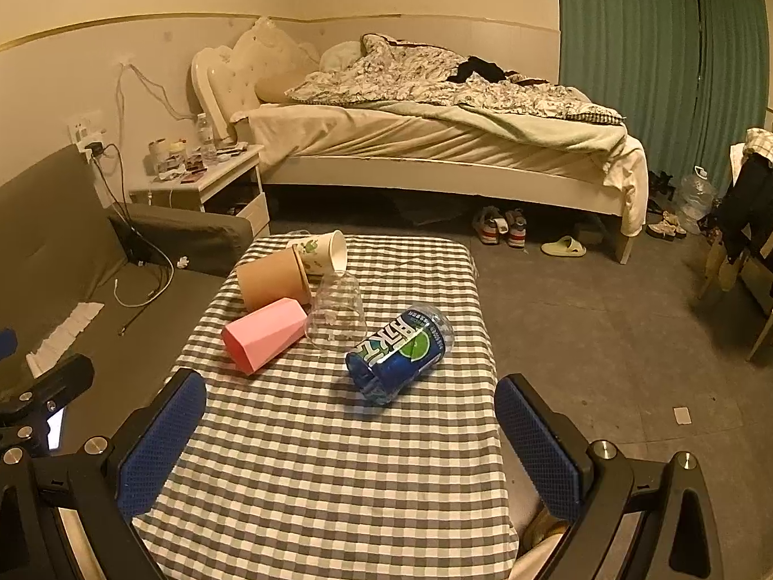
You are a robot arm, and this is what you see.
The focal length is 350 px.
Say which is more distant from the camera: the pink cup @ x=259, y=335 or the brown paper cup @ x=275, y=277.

That would be the brown paper cup.

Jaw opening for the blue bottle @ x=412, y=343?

It measures about 6.2 cm.

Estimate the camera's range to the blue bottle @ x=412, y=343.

The blue bottle @ x=412, y=343 sits about 34.2 cm away.

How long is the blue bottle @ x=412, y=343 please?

Maybe 12.0 cm.

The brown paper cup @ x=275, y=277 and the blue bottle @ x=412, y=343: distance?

Estimated: 19.4 cm.

